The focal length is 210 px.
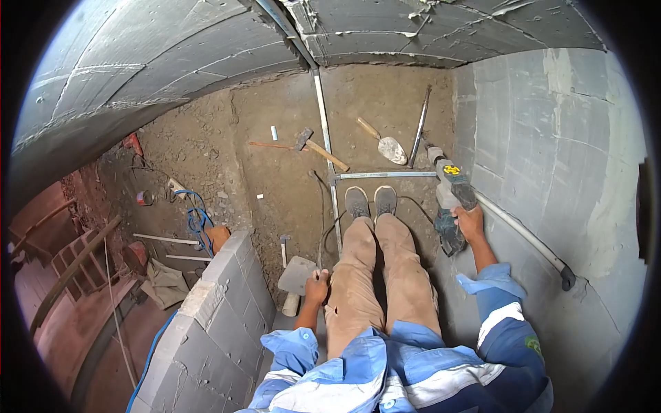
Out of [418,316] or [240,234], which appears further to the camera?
[240,234]

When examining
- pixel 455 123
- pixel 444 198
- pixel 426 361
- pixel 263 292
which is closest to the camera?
pixel 426 361

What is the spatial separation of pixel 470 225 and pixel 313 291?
0.470 metres

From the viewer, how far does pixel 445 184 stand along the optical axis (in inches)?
22.75

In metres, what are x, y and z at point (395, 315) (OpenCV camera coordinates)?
(0.202, 0.320, 0.569)

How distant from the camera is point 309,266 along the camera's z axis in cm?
119.3

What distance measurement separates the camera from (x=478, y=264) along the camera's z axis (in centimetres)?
40.8

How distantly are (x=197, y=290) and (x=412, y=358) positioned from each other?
79.2 cm

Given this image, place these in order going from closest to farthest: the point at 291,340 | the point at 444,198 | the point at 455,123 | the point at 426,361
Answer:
the point at 426,361 → the point at 291,340 → the point at 444,198 → the point at 455,123

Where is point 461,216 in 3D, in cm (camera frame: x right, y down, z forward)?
(34.5, 1.4, 47.4)

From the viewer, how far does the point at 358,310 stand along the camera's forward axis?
0.582m

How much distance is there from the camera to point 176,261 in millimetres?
1257

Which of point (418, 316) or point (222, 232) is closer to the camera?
point (418, 316)

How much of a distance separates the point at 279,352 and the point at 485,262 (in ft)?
1.732

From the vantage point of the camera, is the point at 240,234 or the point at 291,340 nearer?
the point at 291,340

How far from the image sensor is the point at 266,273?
4.161 feet

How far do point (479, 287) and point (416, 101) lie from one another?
2.651 feet

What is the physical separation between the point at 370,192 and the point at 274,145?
526 mm

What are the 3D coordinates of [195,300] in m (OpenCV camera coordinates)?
(-0.506, 0.337, 0.628)

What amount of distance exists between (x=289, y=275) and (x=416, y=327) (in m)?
0.888

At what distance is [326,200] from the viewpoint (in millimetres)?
1079

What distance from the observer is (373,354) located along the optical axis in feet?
0.913

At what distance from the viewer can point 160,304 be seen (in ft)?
3.816
